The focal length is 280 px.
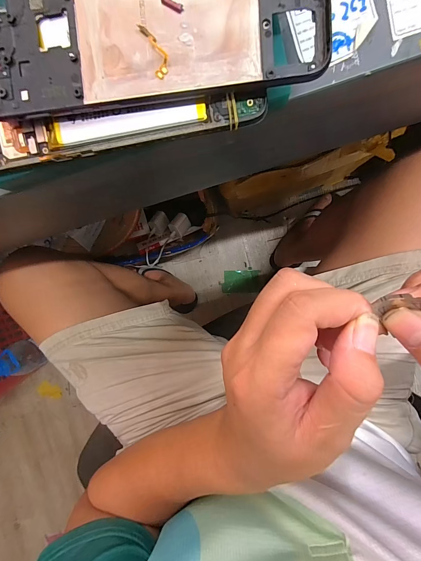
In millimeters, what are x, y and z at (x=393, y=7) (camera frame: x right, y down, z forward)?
(89, -134, 137)

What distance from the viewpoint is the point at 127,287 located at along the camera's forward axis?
576 millimetres

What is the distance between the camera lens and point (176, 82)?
0.410 ft

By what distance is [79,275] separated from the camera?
445 mm

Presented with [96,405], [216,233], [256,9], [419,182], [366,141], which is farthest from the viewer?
[216,233]

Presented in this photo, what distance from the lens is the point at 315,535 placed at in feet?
0.714

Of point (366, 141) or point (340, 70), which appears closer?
point (340, 70)

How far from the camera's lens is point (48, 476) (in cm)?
104.1

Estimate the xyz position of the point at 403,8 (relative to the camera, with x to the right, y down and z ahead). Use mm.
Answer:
(94, -133, 136)

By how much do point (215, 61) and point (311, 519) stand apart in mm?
323

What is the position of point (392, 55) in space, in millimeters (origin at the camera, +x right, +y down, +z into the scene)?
(91, -112, 140)

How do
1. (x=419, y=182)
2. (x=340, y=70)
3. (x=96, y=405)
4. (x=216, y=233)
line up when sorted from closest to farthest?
1. (x=340, y=70)
2. (x=419, y=182)
3. (x=96, y=405)
4. (x=216, y=233)

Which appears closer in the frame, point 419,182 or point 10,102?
point 10,102

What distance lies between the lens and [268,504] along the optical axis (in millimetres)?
245

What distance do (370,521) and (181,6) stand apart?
1.098 feet

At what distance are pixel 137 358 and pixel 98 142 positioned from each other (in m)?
0.327

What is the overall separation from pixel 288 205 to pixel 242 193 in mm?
299

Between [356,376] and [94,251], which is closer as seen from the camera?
[356,376]

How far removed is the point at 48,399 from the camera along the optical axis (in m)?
0.981

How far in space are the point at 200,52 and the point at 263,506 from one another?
1.062 ft

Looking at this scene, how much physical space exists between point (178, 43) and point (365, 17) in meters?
0.095

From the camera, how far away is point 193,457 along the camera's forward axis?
218 millimetres

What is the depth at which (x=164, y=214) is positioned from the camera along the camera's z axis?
0.681 meters
